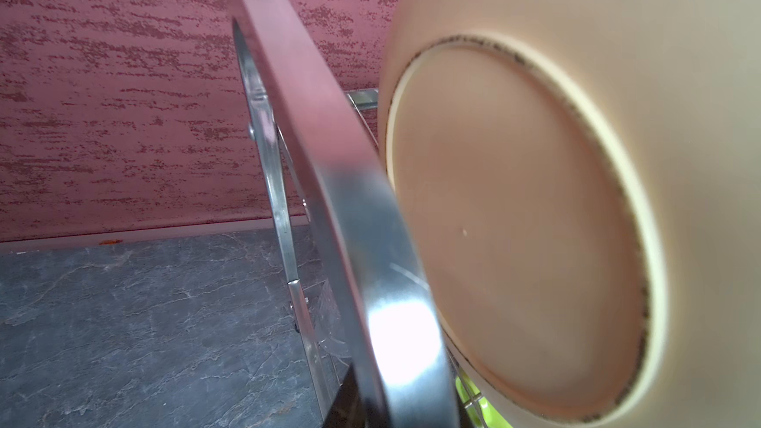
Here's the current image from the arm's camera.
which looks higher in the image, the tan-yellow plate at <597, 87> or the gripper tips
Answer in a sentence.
The tan-yellow plate at <597, 87> is higher in the image.
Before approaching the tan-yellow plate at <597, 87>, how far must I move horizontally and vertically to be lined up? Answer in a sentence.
In its own frame, the gripper should go toward the tan-yellow plate at <597, 87> by 4 cm to the right and 8 cm up.
